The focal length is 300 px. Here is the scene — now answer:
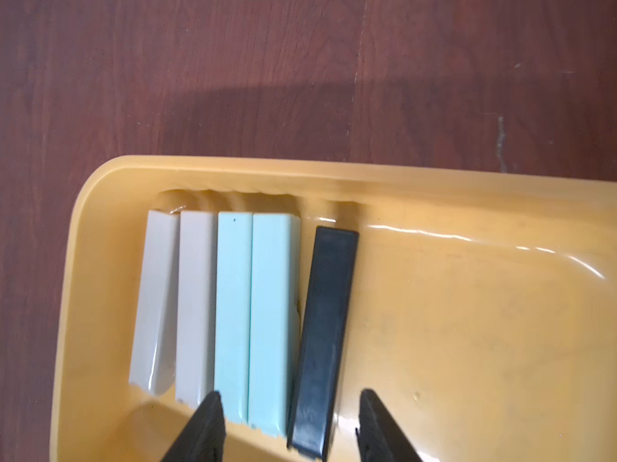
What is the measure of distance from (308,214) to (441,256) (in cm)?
9.4

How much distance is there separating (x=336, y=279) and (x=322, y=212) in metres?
0.05

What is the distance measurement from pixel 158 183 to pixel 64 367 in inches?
5.59

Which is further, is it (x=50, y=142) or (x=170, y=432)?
(x=50, y=142)

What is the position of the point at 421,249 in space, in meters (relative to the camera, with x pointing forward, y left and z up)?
(0.207, -0.075, -0.012)

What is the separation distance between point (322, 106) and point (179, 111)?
0.428 feet

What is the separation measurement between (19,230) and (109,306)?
18.9 cm

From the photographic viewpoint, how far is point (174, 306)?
234 mm

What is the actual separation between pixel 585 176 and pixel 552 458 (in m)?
0.16

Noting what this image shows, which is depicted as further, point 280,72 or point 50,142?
point 50,142

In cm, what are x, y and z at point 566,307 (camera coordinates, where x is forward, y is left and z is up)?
(18.3, -15.0, -4.2)

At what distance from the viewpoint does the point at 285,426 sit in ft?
0.65

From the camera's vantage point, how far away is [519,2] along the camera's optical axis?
200 mm

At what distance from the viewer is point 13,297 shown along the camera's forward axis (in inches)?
12.60

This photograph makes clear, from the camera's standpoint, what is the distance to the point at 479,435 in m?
0.20

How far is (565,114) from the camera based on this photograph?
0.19 meters

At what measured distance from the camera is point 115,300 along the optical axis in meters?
0.24

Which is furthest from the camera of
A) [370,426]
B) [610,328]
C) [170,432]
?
[170,432]

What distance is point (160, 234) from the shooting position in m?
0.23

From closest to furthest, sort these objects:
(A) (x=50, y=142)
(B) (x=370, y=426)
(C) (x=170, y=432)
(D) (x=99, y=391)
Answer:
(B) (x=370, y=426)
(D) (x=99, y=391)
(C) (x=170, y=432)
(A) (x=50, y=142)

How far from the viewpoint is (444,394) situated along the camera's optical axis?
20.1cm

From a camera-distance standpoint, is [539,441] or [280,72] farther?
[280,72]

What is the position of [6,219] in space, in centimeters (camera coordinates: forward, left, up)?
(32.7, 33.9, 1.2)
